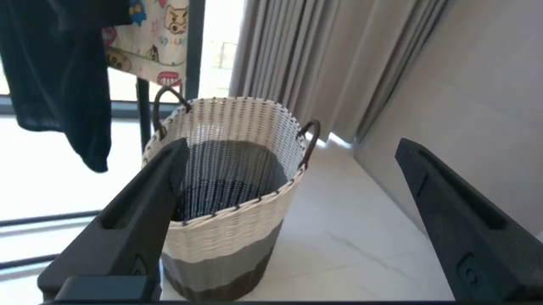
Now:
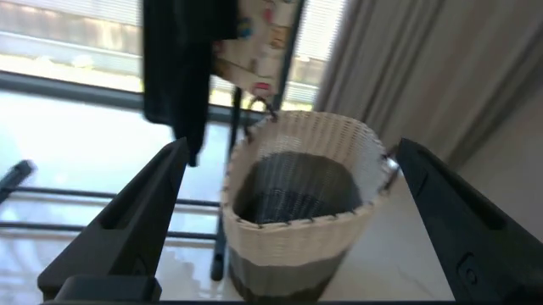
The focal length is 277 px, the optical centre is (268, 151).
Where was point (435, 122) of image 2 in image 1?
[343, 95]
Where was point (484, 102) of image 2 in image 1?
[379, 73]
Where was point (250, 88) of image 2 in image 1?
[155, 78]
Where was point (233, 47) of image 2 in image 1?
[128, 34]
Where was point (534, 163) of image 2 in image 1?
[420, 122]
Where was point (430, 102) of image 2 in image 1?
[336, 77]
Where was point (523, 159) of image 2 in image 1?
[412, 120]
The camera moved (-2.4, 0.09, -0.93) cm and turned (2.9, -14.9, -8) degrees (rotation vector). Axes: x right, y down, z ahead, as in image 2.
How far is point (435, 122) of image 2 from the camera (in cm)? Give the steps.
Match in image 1: (343, 95)
Lens distortion: small
Without the rotation = (343, 95) rotated by (-2.9, 14.9, 8) degrees = (434, 121)
Shift in x = 434 - 435 = -1 px, too small to triangulate
Depth ~ 188.3 cm
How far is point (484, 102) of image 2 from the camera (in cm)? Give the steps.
Match in image 1: (379, 73)
Lens distortion: small
Without the rotation = (379, 73) rotated by (-2.9, 14.9, 8) degrees = (483, 101)
Shift in x = 483 - 484 = -1 px, too small to triangulate
Depth ~ 178.3 cm
